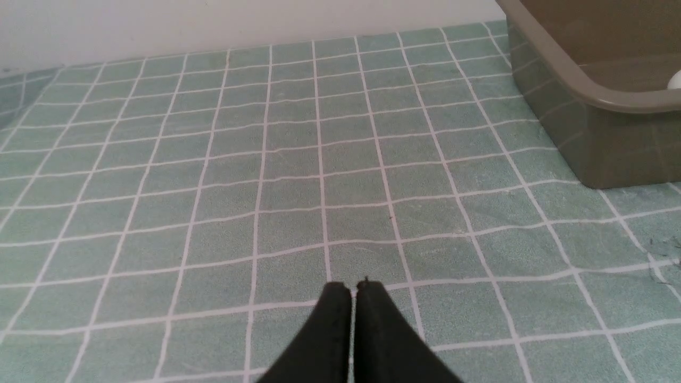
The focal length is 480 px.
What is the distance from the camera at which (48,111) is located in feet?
1.527

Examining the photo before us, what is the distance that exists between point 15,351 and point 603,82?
1.604ft

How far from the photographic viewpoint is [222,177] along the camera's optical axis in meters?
0.376

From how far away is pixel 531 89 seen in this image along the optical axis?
38.6cm

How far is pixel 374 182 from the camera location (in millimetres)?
360

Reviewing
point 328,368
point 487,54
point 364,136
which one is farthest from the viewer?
point 487,54

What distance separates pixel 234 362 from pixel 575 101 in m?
0.251

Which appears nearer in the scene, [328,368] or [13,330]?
[328,368]

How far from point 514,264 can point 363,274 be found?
9.2 cm

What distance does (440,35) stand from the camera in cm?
53.5

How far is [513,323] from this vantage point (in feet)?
0.864

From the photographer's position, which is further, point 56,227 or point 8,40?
point 8,40

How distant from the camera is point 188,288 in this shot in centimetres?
29.6

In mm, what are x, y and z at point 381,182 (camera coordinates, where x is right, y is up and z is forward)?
(29, 11, 359)

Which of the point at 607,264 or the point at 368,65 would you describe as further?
the point at 368,65

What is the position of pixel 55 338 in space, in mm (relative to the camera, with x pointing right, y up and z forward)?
(-164, -80, 275)

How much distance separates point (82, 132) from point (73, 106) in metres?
0.054

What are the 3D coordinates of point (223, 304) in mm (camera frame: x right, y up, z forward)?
(-71, -64, 286)

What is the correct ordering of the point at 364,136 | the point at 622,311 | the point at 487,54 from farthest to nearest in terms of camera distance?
the point at 487,54, the point at 364,136, the point at 622,311

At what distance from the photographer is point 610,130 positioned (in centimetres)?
28.7

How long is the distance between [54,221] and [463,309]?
291 millimetres

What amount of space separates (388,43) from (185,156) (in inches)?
10.20

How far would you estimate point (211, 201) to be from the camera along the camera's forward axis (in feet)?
1.164
